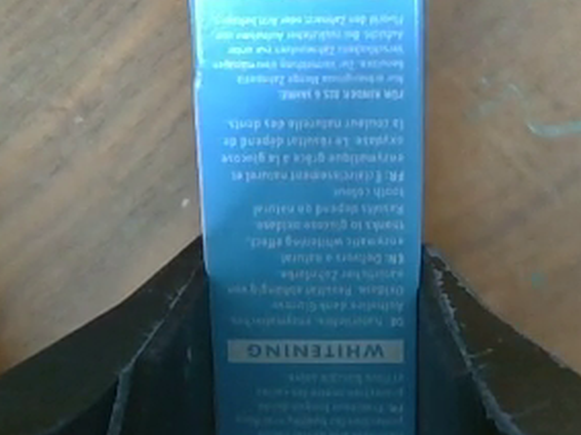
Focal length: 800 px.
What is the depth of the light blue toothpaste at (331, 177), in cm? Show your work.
Actual size ≈ 3.3 cm
Edge pixels: (198, 177), (423, 177)
Apparent size = 423 - 198 = 225 px
Depth = focal length * actual size / apparent size = 800 * 3.3 / 225 = 11.7 cm
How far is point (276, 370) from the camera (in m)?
0.124
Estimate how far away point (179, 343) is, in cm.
9.8
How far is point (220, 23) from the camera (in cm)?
11.2
